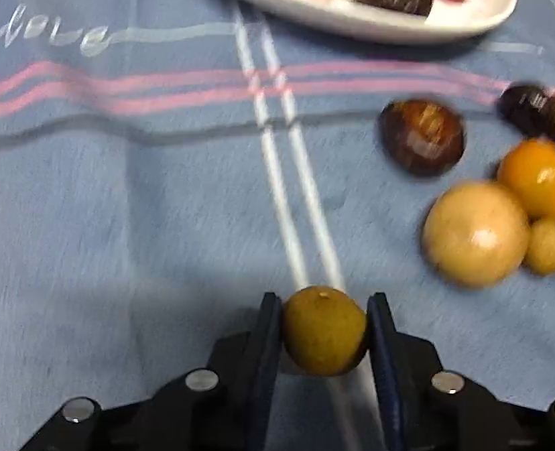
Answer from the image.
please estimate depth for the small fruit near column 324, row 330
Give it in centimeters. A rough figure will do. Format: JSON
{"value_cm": 10}

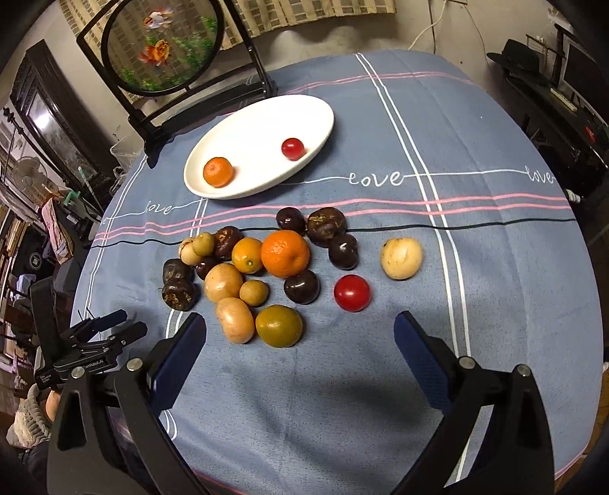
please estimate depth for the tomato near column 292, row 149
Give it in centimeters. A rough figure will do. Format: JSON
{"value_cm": 29}

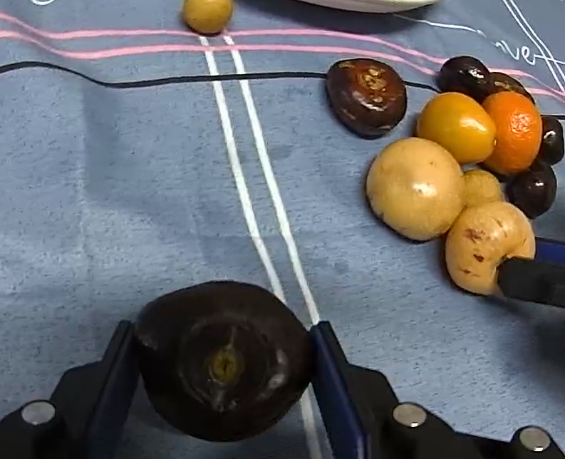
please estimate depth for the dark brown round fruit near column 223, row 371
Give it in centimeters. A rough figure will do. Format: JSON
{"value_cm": 10}

